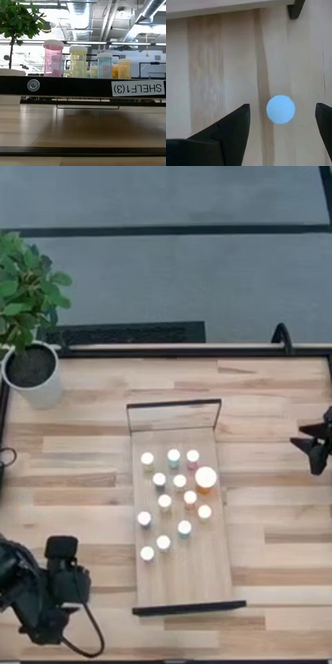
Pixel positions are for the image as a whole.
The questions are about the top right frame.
Prompt: Grasp planning: width of the pale round cap seen at 281,109?
Response: 1.0 inches.

